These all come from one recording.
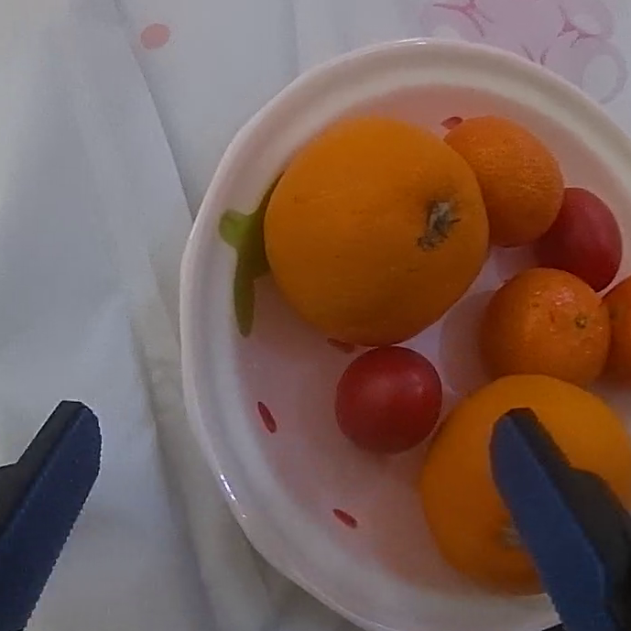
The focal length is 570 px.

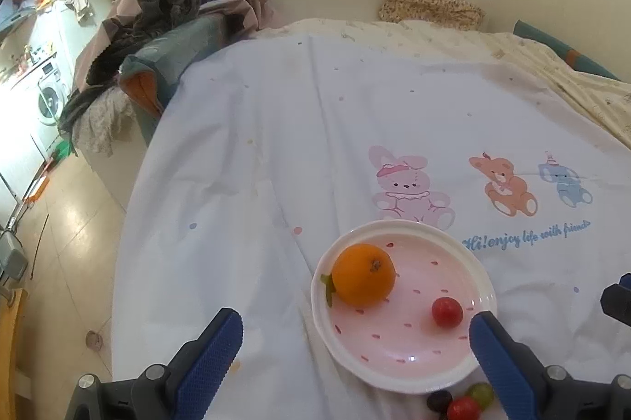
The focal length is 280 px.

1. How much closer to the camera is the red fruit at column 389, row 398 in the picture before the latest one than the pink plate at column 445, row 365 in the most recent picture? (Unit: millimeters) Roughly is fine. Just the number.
98
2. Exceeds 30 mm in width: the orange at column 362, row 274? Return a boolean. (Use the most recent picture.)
true
